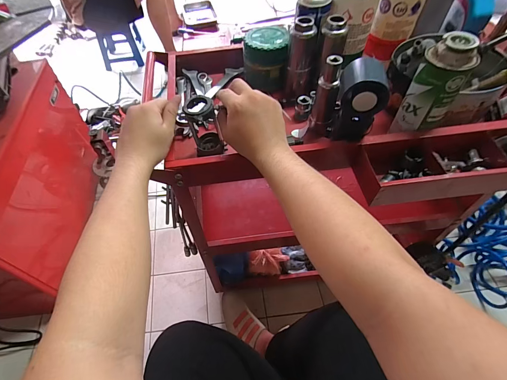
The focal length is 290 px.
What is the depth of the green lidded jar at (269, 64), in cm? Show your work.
Opposite edges: (273, 25), (268, 94)
Actual size ~ 14.8 cm
Size in the image = sqrt((273 - 268)**2 + (94 - 25)**2) = 69 px
Depth = focal length * actual size / size in the image = 290 * 14.8 / 69 = 62.2 cm
